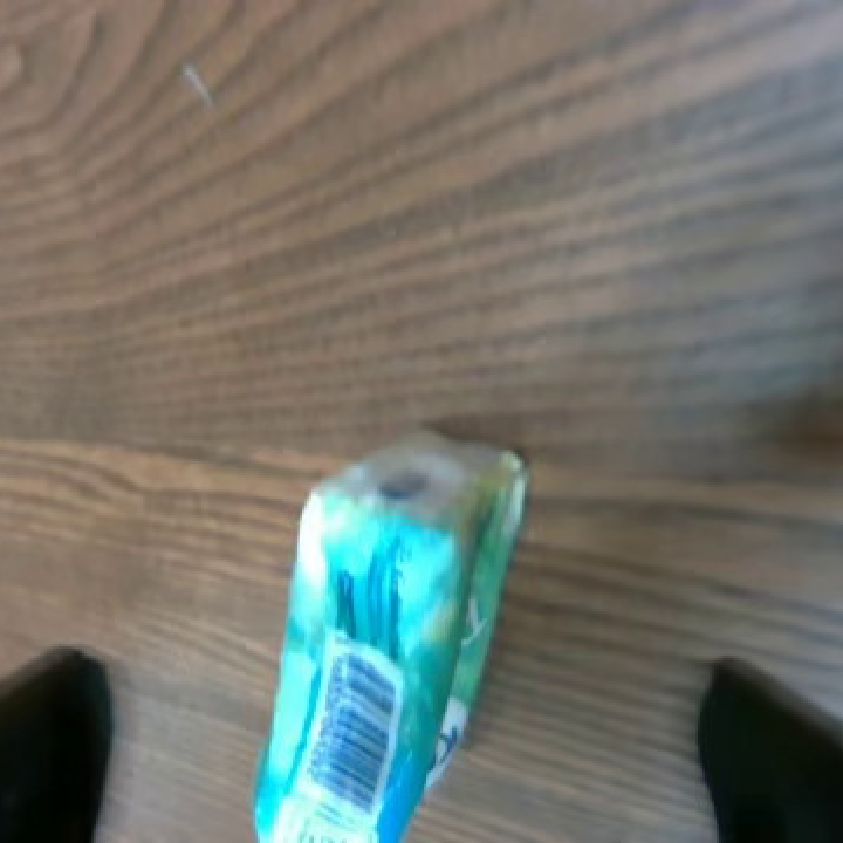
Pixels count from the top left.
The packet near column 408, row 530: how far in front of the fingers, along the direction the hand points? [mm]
Roughly 30 mm ahead of the tips.
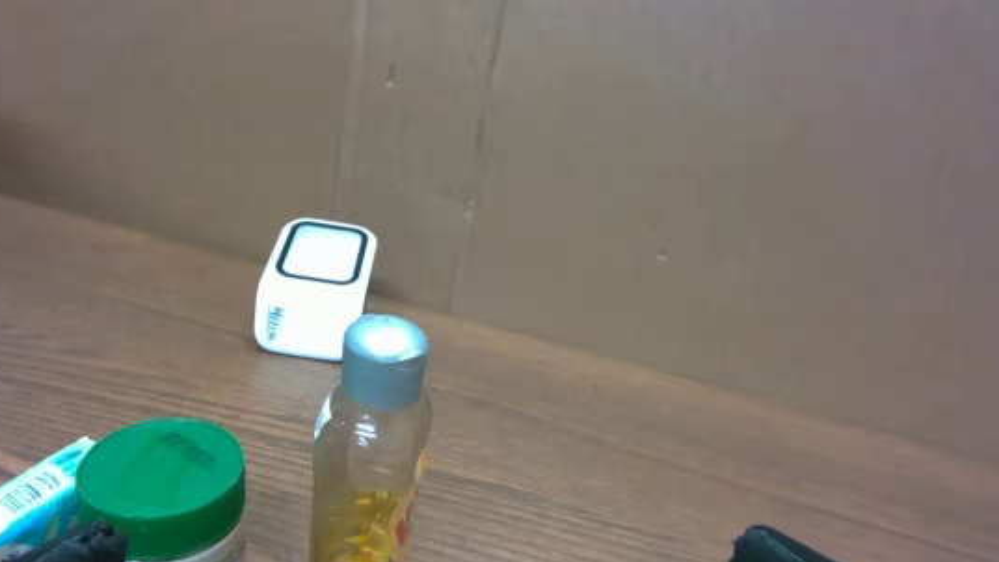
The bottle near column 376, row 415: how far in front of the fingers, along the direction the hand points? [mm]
Roughly 113 mm ahead of the tips.
